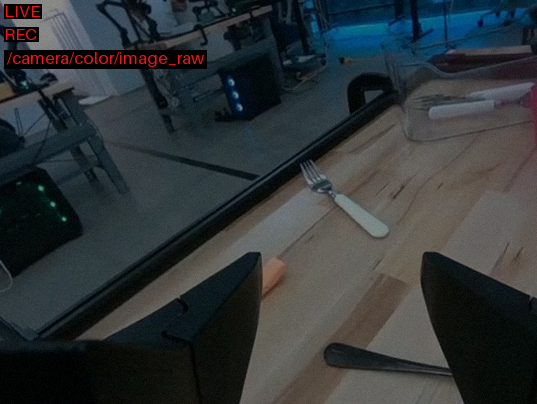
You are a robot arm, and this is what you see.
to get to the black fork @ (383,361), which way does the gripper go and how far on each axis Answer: right by 3.8 cm / down by 11.8 cm / forward by 8.8 cm
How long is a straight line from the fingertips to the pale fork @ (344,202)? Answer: ~27.8 cm
